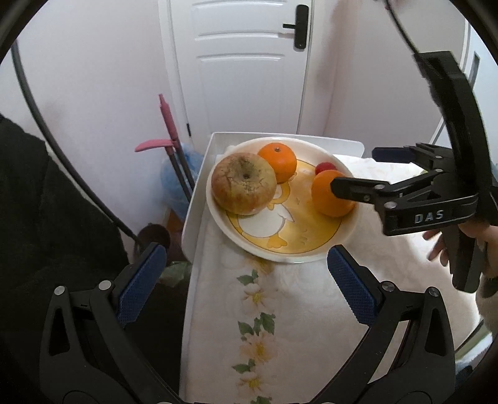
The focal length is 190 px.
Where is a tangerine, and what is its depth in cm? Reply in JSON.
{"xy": [278, 161], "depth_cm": 23.9}
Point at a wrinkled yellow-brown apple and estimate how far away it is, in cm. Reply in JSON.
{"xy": [243, 183], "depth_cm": 19.5}
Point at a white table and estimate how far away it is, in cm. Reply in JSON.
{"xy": [194, 199], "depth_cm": 21.4}
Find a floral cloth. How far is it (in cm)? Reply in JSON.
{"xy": [265, 326], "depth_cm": 15.0}
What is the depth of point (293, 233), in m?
0.215
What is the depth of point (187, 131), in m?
1.246
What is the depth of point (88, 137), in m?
0.417
